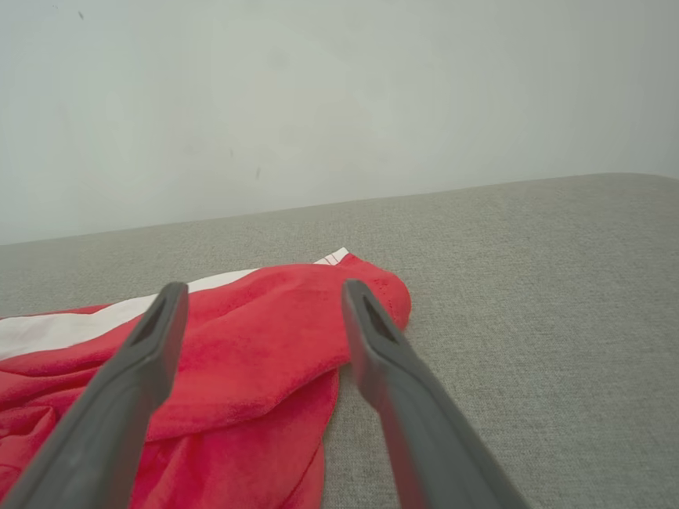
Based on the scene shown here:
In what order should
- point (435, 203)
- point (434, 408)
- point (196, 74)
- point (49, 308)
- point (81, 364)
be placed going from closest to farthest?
point (434, 408) → point (81, 364) → point (49, 308) → point (435, 203) → point (196, 74)

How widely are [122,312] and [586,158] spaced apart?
0.620 meters

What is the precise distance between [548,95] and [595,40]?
7.4cm

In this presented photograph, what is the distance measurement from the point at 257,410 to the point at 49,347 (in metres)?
0.154

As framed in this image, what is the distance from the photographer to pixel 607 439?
182 mm

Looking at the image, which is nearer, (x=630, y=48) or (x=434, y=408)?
(x=434, y=408)

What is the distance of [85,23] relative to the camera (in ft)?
1.558

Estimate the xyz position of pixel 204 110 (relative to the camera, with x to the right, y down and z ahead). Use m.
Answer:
(-0.193, -0.208, 0.535)

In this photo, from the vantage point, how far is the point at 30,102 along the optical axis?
515 millimetres

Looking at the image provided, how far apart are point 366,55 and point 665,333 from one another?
1.439 ft

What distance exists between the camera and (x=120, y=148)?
55.2cm

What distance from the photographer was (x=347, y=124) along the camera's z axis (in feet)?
1.817

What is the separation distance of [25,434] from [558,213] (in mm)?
426

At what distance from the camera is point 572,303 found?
0.847 ft

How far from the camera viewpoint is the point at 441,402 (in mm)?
73

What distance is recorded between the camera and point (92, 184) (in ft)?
1.892

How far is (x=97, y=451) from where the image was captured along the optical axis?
0.055 metres

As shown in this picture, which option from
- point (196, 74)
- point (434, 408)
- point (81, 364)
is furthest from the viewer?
point (196, 74)

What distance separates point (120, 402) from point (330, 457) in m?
0.139

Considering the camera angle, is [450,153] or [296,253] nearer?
[296,253]

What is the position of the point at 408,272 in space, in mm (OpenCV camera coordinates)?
(50, 13, 298)

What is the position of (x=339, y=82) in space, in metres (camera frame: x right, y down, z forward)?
(-0.002, -0.229, 0.529)
